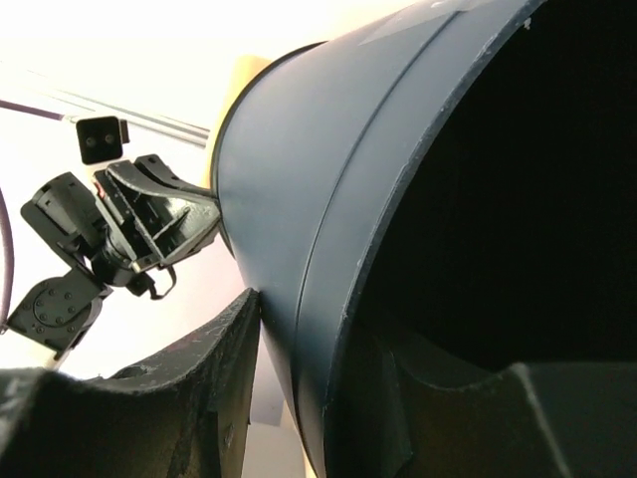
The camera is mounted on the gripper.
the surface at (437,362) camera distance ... 0.08 m
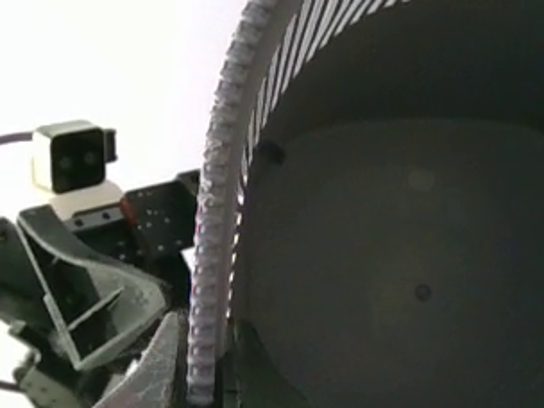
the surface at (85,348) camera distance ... 0.38 m
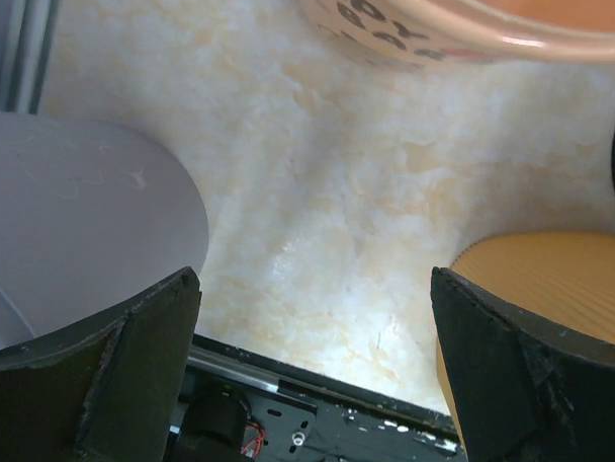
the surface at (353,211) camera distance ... 0.37 m
